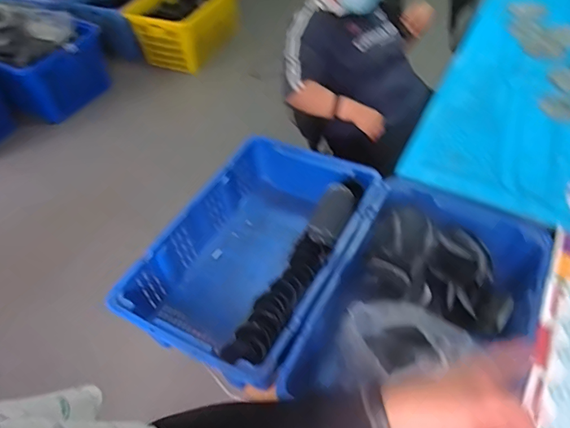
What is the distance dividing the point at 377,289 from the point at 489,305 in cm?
28.0

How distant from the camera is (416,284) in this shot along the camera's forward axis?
112.0 centimetres

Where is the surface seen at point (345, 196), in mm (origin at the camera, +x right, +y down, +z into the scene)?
(151, -45, 1130)

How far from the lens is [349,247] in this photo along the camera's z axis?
1.111 m

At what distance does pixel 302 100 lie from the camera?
1.482 m

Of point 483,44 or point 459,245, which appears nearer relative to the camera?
point 459,245

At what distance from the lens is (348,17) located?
5.204ft

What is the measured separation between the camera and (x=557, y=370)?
88.8cm

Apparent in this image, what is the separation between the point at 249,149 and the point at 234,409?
978mm

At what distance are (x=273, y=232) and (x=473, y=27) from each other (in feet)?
4.348

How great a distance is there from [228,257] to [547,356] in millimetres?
827

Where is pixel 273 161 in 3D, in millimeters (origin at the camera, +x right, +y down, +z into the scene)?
(-33, -158, 1362)

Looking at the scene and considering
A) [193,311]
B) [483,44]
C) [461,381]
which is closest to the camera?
[461,381]

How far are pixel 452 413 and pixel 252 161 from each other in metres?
1.047

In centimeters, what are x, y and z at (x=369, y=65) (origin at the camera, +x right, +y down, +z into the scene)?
(30.0, -52.3, 158.7)

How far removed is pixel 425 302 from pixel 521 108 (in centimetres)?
87.1

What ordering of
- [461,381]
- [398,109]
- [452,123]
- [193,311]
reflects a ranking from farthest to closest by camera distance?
[398,109]
[452,123]
[193,311]
[461,381]

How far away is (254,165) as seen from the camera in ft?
4.497

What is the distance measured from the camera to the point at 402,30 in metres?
1.739

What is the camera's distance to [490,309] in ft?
3.710

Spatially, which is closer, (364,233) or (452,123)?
(364,233)

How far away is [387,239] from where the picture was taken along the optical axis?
1156mm

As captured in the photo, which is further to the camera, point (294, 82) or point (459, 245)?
point (294, 82)
